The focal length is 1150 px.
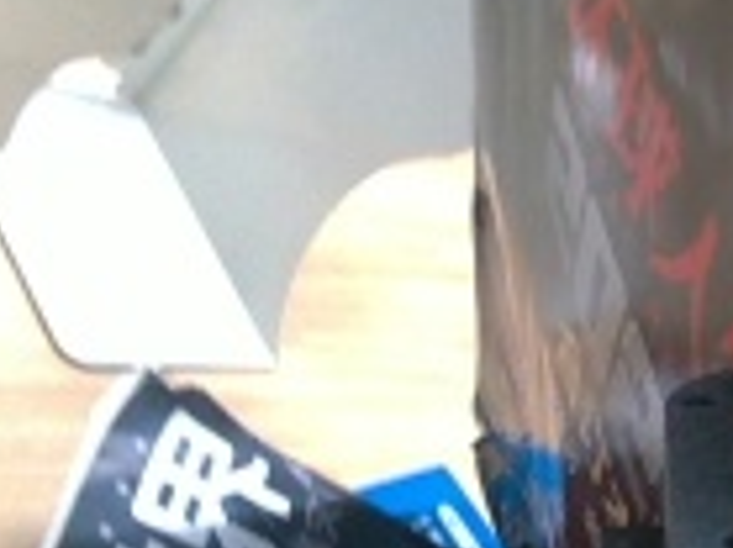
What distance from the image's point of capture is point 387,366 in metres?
0.502

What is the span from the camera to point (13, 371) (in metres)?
0.378

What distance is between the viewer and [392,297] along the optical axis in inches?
21.28

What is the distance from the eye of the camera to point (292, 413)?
442mm

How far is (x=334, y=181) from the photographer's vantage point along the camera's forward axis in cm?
44.0

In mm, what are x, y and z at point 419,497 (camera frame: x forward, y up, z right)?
(381, -74, 18)

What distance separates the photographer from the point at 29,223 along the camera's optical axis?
0.426 metres

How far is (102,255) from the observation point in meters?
0.437

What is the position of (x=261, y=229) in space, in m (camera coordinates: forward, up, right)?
(0.462, 0.016, -0.036)

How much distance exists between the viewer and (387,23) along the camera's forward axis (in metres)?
0.428

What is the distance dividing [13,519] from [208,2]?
22.7 cm

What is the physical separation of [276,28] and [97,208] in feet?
0.306

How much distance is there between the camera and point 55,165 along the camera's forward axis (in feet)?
1.492

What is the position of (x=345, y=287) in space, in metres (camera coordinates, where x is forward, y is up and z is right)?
(0.522, -0.006, -0.007)
